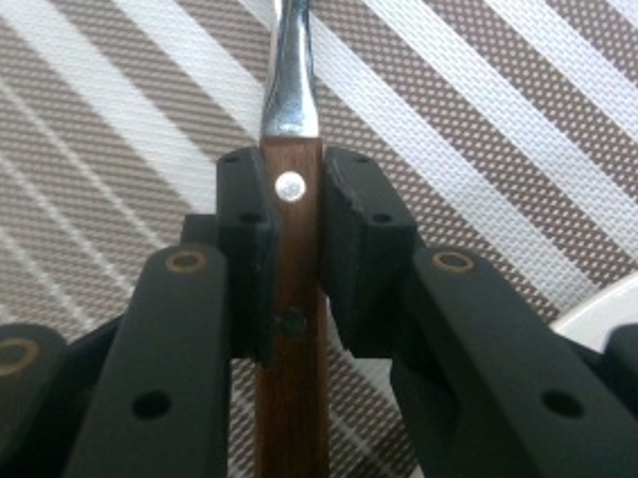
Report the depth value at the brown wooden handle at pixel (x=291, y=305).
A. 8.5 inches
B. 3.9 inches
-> B
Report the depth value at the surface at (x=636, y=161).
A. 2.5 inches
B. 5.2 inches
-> B
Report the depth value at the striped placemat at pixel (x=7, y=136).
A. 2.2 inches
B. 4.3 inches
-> B
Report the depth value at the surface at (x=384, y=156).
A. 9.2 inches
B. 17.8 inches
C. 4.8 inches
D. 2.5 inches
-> C
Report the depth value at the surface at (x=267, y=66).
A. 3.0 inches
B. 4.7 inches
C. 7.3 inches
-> B
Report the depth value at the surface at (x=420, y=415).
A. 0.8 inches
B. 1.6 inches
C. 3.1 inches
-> C
